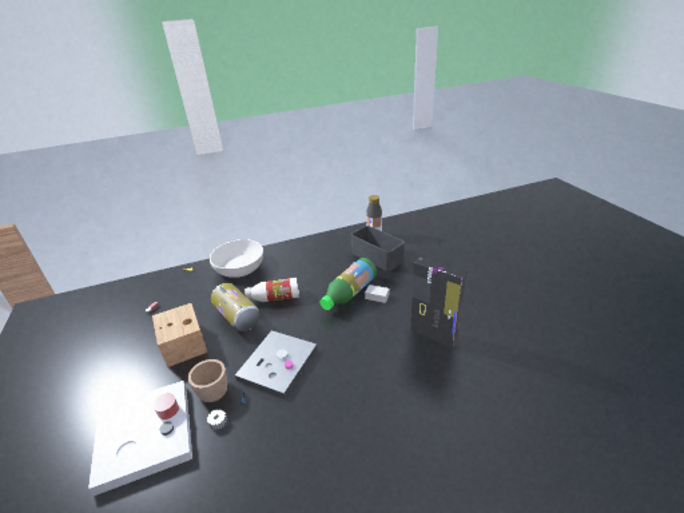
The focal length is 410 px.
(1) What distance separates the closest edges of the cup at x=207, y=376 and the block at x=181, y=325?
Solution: 0.07 m
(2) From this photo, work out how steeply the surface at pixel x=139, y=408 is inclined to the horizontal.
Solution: 0°
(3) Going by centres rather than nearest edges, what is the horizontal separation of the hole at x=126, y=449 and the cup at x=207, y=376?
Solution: 0.17 m
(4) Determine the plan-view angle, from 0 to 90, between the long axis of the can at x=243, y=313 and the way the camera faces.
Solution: 38°
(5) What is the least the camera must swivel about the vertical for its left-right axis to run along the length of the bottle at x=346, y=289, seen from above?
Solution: 53°
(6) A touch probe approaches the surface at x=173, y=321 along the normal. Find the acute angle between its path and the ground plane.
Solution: 89°
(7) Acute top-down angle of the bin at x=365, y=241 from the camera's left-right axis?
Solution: 46°
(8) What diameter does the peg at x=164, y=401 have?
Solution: 0.04 m
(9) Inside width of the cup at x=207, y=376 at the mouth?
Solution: 0.06 m
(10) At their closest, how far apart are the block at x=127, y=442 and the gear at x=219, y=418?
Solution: 0.03 m
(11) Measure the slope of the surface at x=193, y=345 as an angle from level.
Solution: 90°
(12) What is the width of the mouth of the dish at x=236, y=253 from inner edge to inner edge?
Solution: 0.14 m
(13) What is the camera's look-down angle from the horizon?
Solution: 34°
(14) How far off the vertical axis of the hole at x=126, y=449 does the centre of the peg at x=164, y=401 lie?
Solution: 0.08 m
